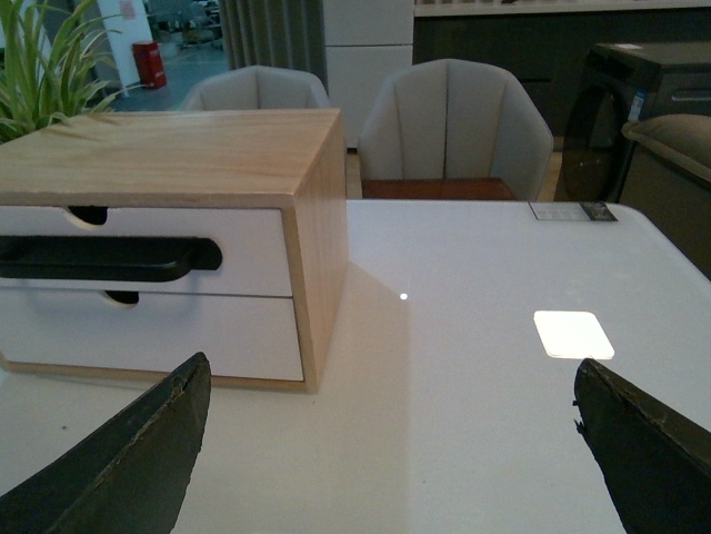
viewer distance to the small label located at x=572, y=211 (inches)	32.6
point x=64, y=225 vs point x=66, y=470 farther	point x=64, y=225
camera range gap point x=46, y=130 over point x=499, y=436 (inches)	4.3
point x=394, y=423 compared to point x=657, y=424, nearer	point x=657, y=424
